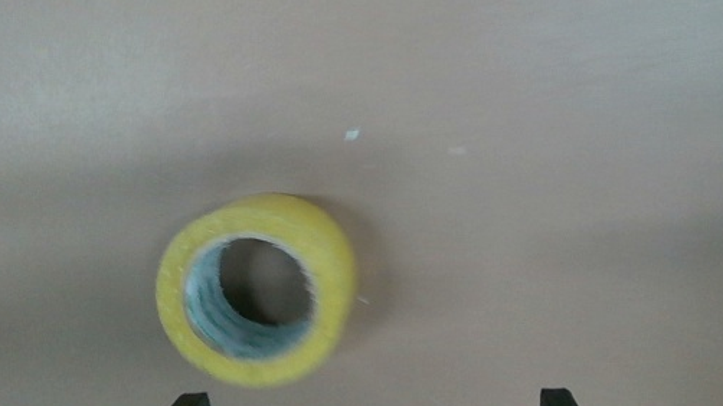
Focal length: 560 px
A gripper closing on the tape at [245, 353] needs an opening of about 4.3 in.
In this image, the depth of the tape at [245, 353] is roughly 12.7 in.
